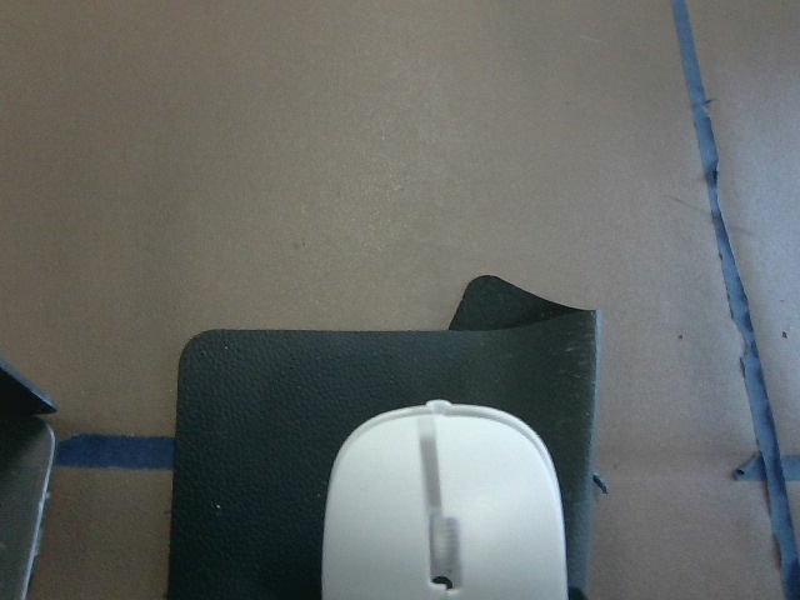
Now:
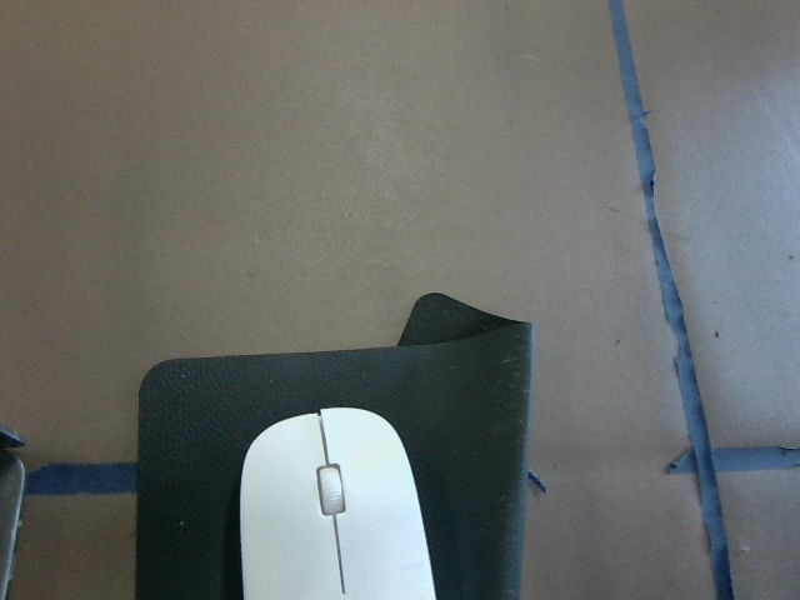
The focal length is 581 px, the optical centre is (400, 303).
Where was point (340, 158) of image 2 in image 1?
[392, 131]
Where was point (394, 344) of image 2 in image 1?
[445, 327]
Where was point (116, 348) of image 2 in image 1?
[154, 315]
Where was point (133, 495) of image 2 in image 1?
[169, 472]
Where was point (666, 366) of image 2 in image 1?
[732, 366]
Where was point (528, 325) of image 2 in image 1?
[592, 313]
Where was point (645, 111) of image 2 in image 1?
[707, 99]
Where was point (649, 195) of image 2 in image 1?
[712, 186]
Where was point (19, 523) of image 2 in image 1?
[47, 495]
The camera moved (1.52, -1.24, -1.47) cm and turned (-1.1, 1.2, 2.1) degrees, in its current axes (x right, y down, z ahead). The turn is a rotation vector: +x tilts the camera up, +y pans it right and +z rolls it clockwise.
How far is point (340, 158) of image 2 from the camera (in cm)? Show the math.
Same point in image 1: (392, 131)
Lens distortion: small
Corrected for the turn = (392, 131) rotated by (1.1, -1.2, -2.1) degrees = (373, 119)
Parallax in y = 119 − 158 = -39 px
Pixels from centre = 119 − 303 = -184 px
Depth = (focal length × move down − pixels from centre × move ahead) / parallax = (581 × (-1.24) − (-184) × (-1.47)) / (-39) = (-720.44 − 270.48) / (-39) = -990.92 / (-39) = 25.4 cm
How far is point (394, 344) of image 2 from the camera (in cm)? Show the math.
Same point in image 1: (445, 327)
Lens distortion: small
Corrected for the turn = (445, 327) rotated by (1.1, -1.2, -2.1) degrees = (433, 314)
Parallax in x = 433 − 394 = 39 px
Pixels from centre = 433 − 400 = 33 px
Depth = (focal length × move right − pixels from centre × move ahead) / parallax = (581 × 1.52 − 33 × (-1.47)) / 39 = (883.12 − (-48.51)) / 39 = 931.63 / 39 = 23.9 cm
